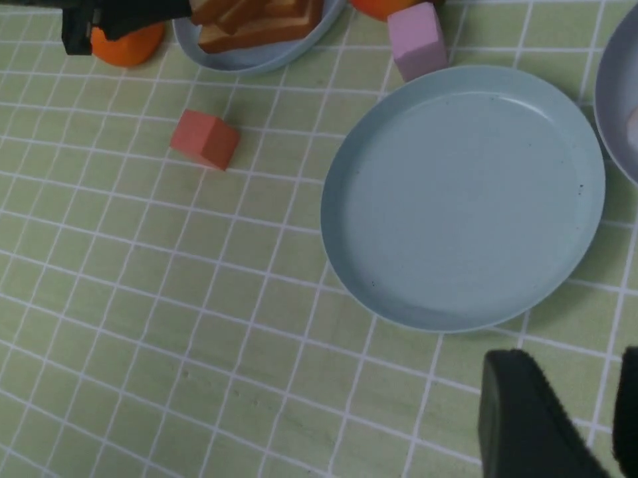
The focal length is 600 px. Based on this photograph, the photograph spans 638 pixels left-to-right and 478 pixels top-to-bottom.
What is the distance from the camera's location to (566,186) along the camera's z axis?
0.378m

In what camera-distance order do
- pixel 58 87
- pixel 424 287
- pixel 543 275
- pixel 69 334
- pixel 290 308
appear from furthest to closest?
pixel 58 87 → pixel 69 334 → pixel 290 308 → pixel 424 287 → pixel 543 275

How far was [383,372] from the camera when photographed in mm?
394

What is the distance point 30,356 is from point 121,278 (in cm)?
11.3

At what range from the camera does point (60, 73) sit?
66.7cm

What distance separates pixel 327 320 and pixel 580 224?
17.7 centimetres

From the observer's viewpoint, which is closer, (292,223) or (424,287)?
(424,287)

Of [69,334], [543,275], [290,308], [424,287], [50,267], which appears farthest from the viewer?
[50,267]

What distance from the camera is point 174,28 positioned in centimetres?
57.8

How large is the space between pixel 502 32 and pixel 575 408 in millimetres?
267

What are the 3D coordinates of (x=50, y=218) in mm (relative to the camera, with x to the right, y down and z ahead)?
(-260, -20, 594)

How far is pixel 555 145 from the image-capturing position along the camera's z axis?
0.390 m

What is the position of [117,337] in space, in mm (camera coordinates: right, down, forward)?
(-167, 82, 506)

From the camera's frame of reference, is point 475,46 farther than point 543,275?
Yes

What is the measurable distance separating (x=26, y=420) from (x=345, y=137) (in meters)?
0.362

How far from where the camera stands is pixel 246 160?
0.508 meters

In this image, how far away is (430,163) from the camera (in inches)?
16.79

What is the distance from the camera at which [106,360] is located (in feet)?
1.650

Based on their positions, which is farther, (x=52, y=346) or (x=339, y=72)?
(x=52, y=346)

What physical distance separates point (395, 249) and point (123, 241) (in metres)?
0.258

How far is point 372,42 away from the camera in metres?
0.489

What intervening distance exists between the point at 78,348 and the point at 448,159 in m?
0.347

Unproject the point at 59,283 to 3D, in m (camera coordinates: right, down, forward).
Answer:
(-0.237, 0.041, 0.559)
